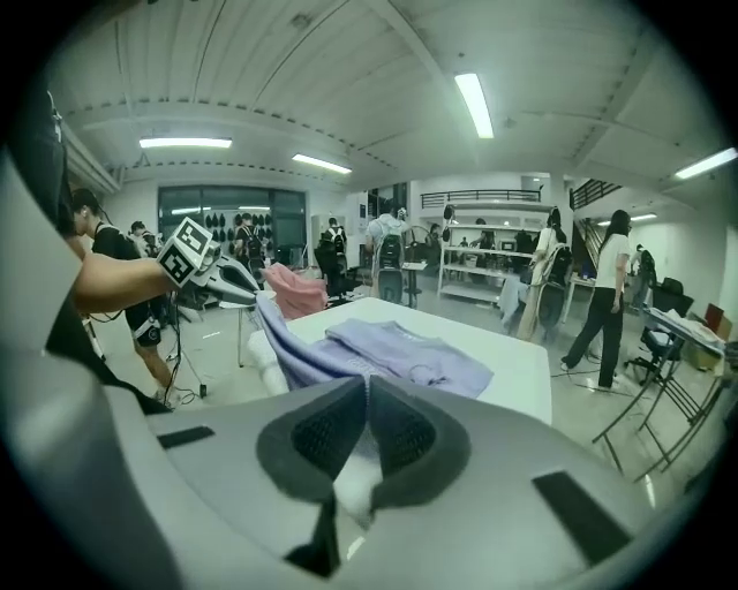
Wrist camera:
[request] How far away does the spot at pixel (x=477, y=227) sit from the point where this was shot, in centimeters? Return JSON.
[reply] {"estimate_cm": 270}
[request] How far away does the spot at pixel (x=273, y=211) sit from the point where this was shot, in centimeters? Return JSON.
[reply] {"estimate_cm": 390}
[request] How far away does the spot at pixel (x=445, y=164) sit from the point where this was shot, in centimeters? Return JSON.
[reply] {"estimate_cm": 303}
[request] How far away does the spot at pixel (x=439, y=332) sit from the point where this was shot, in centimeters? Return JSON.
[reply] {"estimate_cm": 55}
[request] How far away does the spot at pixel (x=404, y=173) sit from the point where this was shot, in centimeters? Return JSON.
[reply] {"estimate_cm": 377}
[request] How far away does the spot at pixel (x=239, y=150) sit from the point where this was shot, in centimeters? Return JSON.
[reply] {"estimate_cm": 212}
